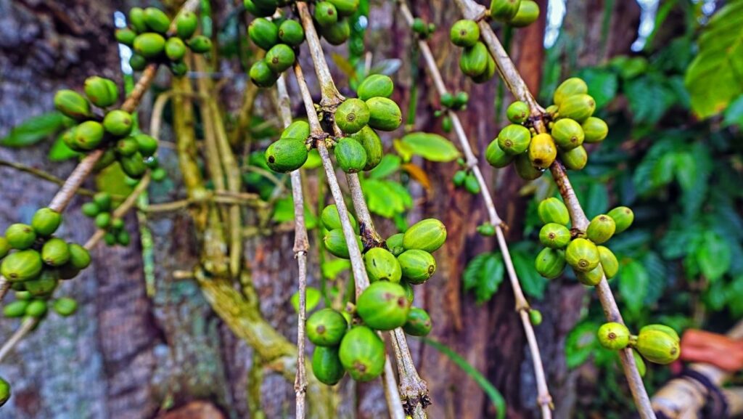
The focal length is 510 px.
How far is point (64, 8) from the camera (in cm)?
37.8
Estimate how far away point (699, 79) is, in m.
0.49
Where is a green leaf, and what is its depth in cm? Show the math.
Location: (430, 147)
Endpoints: (402, 139), (458, 155)
Apparent span = sqrt((458 - 402)^2 + (155 - 139)^2) = 58 px
Real span ≈ 4.2 cm
Depth = focal length * real span / apparent span = 510 * 4.2 / 58 = 36.9 cm
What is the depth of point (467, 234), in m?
0.51
